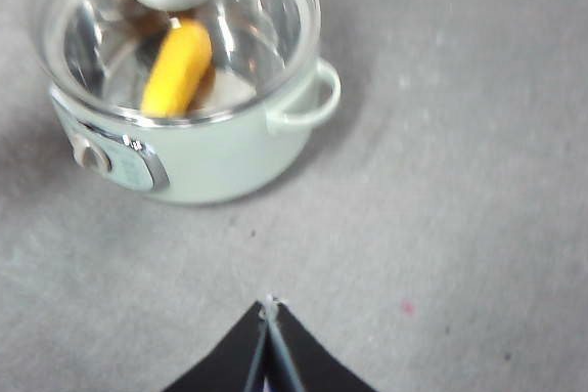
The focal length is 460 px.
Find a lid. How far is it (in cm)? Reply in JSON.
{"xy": [99, 30], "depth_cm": 44.4}
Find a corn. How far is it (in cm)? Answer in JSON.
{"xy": [181, 62], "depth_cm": 43.0}
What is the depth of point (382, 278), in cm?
42.9
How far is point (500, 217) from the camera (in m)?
0.456
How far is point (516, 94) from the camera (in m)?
0.526
